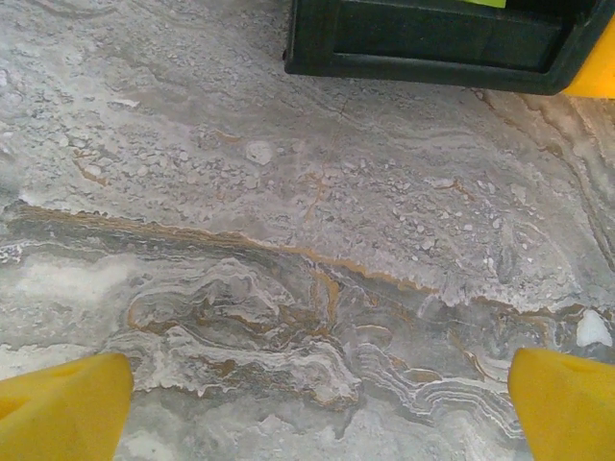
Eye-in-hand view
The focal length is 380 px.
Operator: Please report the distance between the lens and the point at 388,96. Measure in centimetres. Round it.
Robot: 17 cm
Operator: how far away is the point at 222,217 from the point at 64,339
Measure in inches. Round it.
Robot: 3 in
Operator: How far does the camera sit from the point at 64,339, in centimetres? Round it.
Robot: 13 cm
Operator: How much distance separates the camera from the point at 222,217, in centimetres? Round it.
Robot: 15 cm
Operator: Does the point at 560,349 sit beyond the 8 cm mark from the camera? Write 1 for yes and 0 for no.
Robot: 1
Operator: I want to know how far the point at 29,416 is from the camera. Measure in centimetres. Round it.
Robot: 6 cm
